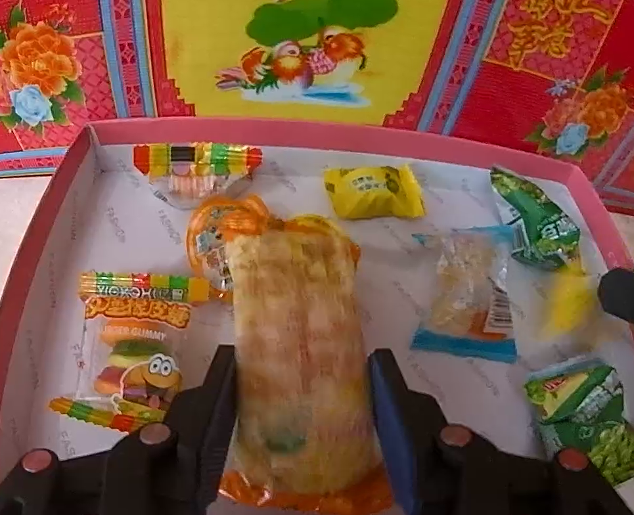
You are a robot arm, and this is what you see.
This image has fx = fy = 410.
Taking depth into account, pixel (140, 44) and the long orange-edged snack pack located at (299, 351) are 13.7cm apart.
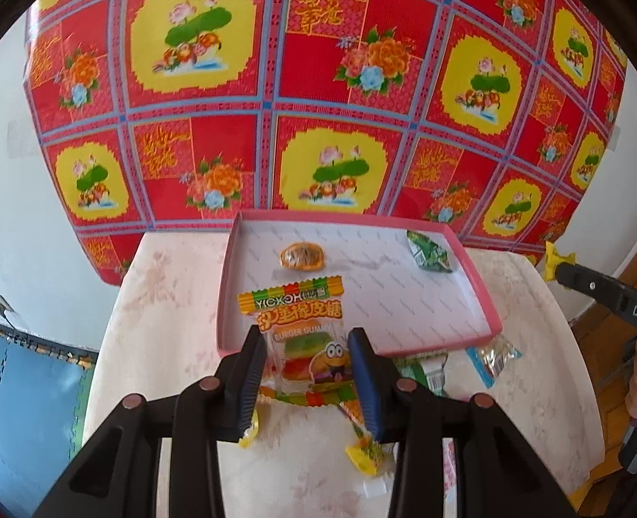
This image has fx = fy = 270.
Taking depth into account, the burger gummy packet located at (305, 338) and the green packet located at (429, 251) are 23.5cm apart.
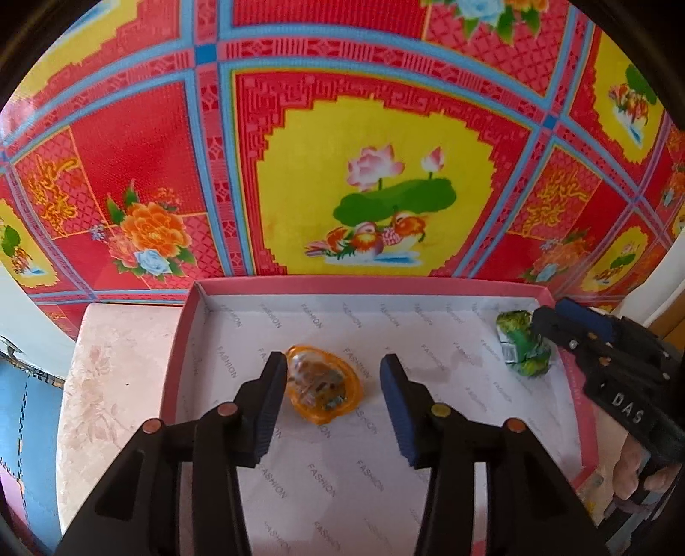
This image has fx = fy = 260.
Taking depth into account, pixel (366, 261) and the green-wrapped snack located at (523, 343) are 12.7cm apart.
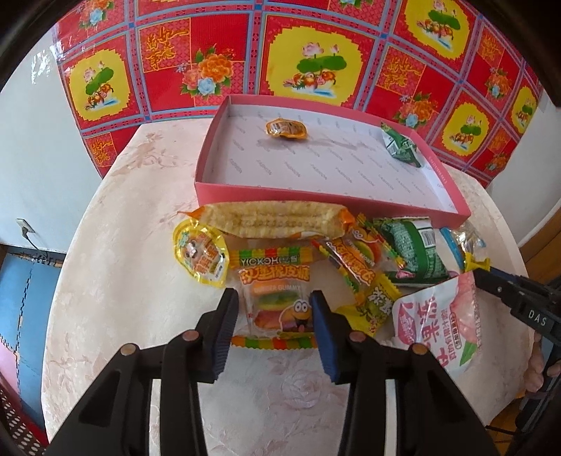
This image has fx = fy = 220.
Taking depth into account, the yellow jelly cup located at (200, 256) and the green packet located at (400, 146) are 26.3cm apart.
